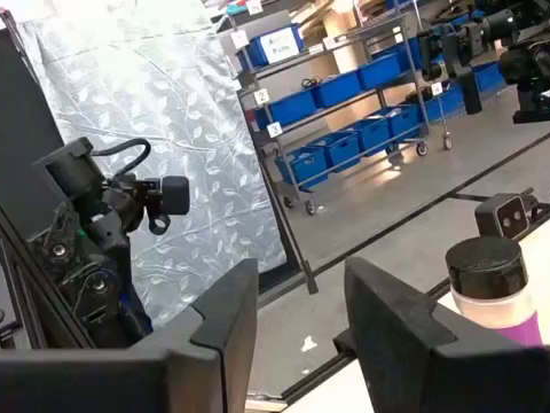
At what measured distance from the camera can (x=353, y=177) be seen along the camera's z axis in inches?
137.48

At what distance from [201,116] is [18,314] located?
3.620 ft

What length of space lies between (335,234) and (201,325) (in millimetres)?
2414

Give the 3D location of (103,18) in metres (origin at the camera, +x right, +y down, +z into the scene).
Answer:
(-0.511, -0.558, 1.083)

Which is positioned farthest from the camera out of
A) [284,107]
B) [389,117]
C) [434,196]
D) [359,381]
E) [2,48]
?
[389,117]

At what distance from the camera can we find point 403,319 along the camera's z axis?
69 millimetres

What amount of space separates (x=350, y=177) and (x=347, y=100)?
742 millimetres

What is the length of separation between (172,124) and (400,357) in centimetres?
121.7

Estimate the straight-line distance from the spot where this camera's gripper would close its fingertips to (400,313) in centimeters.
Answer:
4.2

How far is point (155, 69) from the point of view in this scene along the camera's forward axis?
1156 millimetres

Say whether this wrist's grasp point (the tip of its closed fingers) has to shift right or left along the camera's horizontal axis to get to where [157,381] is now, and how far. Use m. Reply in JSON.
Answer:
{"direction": "left", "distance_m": 0.019}

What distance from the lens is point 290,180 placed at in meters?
3.220

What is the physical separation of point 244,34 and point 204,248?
6.797ft

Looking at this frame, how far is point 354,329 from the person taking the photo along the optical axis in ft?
0.308

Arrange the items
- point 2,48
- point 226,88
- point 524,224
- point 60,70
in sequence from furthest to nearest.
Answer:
point 226,88, point 60,70, point 2,48, point 524,224

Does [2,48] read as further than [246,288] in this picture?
Yes

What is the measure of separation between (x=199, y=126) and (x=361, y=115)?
2.634m

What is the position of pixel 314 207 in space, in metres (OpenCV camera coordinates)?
(0.333, 0.005, 3.172)

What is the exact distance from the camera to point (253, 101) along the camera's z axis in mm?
2922

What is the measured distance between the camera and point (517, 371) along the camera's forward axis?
1.65 inches

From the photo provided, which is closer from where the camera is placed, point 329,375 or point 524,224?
point 329,375

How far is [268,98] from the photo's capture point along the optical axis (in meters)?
2.982

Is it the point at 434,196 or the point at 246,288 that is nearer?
the point at 246,288

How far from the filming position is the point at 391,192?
2762 mm

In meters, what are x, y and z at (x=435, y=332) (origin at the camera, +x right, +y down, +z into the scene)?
(0.027, 0.021, 0.063)

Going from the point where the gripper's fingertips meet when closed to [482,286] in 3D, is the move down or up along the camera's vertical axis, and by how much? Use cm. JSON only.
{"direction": "down", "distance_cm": 3.0}

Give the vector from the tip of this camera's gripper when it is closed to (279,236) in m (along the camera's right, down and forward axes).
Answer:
(0.006, 0.096, 1.297)
